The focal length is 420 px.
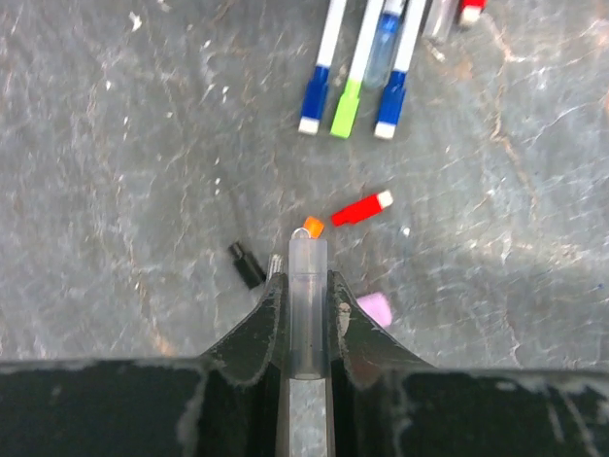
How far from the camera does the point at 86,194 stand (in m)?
0.308

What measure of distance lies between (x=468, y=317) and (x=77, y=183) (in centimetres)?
29.3

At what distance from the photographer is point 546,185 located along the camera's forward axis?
25.7cm

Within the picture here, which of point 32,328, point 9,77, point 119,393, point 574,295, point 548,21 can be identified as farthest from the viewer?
point 32,328

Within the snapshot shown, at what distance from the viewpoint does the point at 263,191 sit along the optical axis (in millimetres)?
287

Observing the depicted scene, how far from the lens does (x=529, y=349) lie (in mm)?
276

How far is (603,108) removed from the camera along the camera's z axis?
0.245 meters

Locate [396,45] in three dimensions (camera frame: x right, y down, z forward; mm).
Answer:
(56, -112, 254)

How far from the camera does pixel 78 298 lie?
325mm

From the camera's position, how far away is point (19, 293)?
0.332m

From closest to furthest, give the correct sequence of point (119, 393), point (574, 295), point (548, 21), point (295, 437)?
point (119, 393)
point (295, 437)
point (548, 21)
point (574, 295)

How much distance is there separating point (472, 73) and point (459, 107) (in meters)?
0.021

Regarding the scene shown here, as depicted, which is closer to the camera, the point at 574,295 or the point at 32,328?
the point at 574,295

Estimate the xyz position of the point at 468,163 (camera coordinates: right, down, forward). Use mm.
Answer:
(104, -41, 262)

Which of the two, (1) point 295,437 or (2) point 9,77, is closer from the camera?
(1) point 295,437

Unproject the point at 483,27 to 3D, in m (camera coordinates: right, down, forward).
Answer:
(0.107, -0.121, 0.248)

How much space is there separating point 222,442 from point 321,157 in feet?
0.825

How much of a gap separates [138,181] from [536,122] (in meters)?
0.266

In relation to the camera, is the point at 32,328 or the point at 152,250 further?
the point at 32,328

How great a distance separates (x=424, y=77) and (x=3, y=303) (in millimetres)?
358

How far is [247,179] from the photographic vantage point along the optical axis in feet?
0.942

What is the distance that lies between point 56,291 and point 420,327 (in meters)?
0.274

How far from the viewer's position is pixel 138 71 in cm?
28.6
